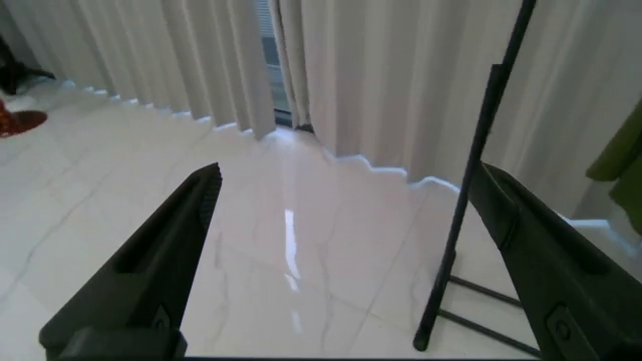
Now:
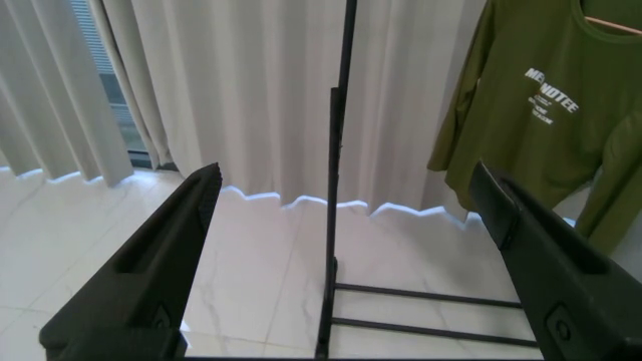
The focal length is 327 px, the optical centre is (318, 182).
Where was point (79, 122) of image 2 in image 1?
[241, 80]
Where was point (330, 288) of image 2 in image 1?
[443, 278]
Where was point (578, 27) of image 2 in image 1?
out of view
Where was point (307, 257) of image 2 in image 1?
[424, 241]
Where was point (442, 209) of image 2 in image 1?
[605, 223]
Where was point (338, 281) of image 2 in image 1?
[453, 273]
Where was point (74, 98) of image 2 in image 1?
[240, 59]
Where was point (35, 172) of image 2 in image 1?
[206, 119]
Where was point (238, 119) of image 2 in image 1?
[378, 90]
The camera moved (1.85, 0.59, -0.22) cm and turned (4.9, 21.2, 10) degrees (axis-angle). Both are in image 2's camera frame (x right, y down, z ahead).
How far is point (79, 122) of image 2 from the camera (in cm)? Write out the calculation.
In image 1: (241, 80)
Lens distortion: small
With the camera's turn undone = (241, 80) rotated by (-4.9, -21.2, -10) degrees = (80, 123)
Disparity in x = 80 - 79 = 1 px, too small to triangulate
Depth by eye: about 150.2 cm
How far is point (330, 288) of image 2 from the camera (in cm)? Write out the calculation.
In image 1: (443, 278)
Lens distortion: small
With the camera's turn undone = (443, 278) rotated by (-4.9, -21.2, -10) degrees = (334, 289)
Disparity in x = 334 - 330 = 4 px, too small to triangulate
Depth by eye: about 106.0 cm
